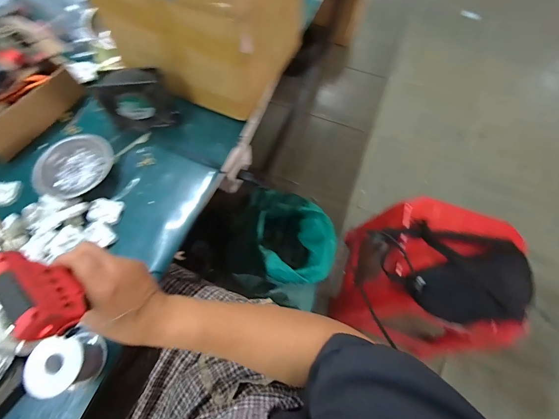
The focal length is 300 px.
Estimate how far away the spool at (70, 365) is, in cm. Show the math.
Endpoints: (22, 381), (106, 343)
True size ~ 12.1 cm
Size in pixels = sqrt((106 - 22)**2 + (381 - 343)**2) = 92 px
Distance from the camera = focal length * true size / size in pixels = 300 * 12.1 / 92 = 39.5 cm
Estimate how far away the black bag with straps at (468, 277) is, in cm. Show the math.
Endpoints: (403, 283), (534, 283)
True size ~ 29.0 cm
Size in pixels = 534 - 403 = 131 px
Distance from the camera = focal length * true size / size in pixels = 300 * 29.0 / 131 = 66.4 cm
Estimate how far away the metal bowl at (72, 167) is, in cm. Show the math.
Endpoints: (33, 189), (111, 145)
True size ~ 16.4 cm
Size in pixels = sqrt((111 - 33)**2 + (189 - 145)**2) = 90 px
Distance from the camera = focal length * true size / size in pixels = 300 * 16.4 / 90 = 54.7 cm
